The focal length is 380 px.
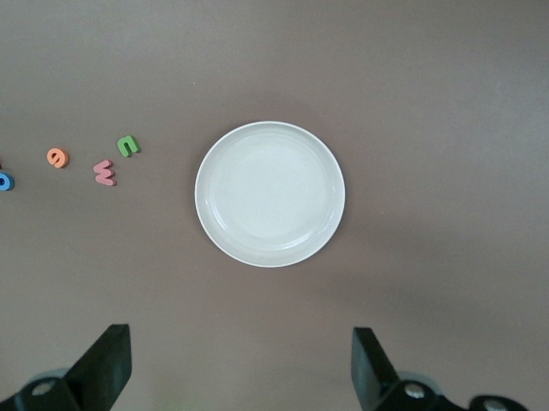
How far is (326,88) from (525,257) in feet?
1.21

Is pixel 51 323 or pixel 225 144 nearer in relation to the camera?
pixel 225 144

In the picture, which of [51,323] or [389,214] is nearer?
[389,214]

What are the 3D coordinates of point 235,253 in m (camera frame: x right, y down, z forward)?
(-0.055, 0.068, 0.532)

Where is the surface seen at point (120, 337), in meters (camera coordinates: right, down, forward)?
(-0.057, 0.049, 0.139)

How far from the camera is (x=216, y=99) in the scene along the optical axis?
0.49 meters

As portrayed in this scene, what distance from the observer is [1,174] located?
1.706 ft

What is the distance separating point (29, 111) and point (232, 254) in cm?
34.0

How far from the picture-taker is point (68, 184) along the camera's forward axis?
0.53 metres

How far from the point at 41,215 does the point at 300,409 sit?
1.641 ft

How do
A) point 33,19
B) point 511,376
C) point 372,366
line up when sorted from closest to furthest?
point 372,366 < point 33,19 < point 511,376

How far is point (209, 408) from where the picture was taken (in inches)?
24.32

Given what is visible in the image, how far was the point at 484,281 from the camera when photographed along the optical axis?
544 millimetres

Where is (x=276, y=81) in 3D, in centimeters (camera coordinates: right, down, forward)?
(0.2, -16.1, 48.4)

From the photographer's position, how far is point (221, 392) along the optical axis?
609mm

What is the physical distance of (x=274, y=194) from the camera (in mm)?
518

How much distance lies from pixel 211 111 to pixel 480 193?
379 mm

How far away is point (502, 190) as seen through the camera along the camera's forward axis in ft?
1.67

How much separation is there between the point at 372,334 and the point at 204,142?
1.360ft

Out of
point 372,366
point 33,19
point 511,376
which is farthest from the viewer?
point 511,376

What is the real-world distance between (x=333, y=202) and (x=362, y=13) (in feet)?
0.79

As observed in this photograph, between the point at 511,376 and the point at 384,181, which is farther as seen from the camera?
the point at 511,376

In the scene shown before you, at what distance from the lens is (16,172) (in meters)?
0.53
